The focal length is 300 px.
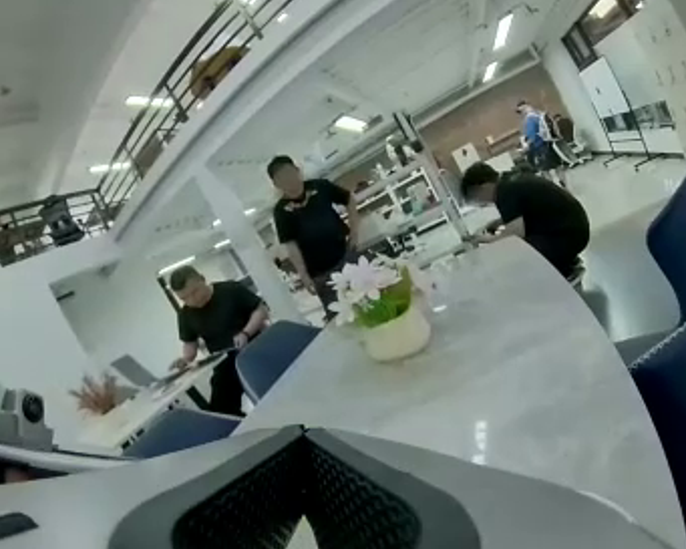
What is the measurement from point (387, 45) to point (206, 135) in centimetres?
223.9

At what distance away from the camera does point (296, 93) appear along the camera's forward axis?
280.0 centimetres

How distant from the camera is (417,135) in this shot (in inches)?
91.01

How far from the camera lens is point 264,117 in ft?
9.57

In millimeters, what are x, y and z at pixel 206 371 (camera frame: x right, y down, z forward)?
(-612, 440, 1246)

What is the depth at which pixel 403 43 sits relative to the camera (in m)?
3.03

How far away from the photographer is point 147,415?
3.198 ft

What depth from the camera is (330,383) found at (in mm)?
607

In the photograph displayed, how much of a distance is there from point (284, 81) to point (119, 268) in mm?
4192

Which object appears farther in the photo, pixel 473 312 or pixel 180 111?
pixel 180 111

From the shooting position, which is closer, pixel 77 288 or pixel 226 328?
pixel 226 328

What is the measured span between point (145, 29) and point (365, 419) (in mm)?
4648

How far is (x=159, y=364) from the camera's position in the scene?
171.69 inches

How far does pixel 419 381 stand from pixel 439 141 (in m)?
5.72

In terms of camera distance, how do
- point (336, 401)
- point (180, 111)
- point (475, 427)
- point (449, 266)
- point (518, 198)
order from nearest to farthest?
point (475, 427) → point (336, 401) → point (449, 266) → point (518, 198) → point (180, 111)

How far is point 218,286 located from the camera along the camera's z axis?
65.67 inches

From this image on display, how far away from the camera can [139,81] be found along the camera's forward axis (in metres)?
3.13

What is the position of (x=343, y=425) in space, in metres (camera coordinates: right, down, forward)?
(0.004, 0.237, 0.447)

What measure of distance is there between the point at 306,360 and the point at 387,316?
33.2cm

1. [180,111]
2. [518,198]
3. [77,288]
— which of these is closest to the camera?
[518,198]

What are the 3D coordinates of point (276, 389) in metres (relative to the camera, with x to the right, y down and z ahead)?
(-0.161, 0.285, 0.709)

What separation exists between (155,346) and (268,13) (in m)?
4.99

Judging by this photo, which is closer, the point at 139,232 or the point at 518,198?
the point at 518,198
